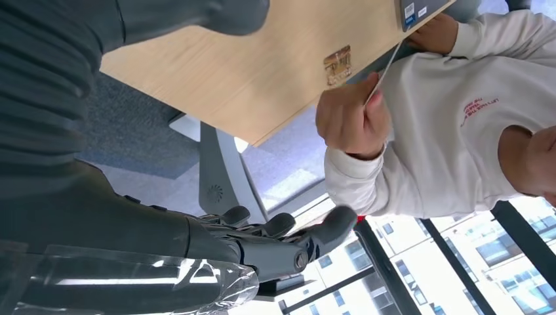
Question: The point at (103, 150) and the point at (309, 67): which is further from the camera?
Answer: For the point at (103, 150) versus the point at (309, 67), the deeper object is the point at (103, 150).

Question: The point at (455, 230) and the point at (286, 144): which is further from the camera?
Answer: For the point at (455, 230) versus the point at (286, 144), the deeper object is the point at (455, 230).

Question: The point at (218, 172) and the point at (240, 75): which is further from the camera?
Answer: For the point at (218, 172) versus the point at (240, 75), the deeper object is the point at (218, 172).

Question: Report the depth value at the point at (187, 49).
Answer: The point at (187, 49) has a depth from the camera of 37 cm.

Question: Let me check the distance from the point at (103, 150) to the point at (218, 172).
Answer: Straight-line distance, the point at (103, 150) to the point at (218, 172): 72 cm.

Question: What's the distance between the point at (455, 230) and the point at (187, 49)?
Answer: Taking depth into account, the point at (455, 230) and the point at (187, 49) are 366 cm apart.

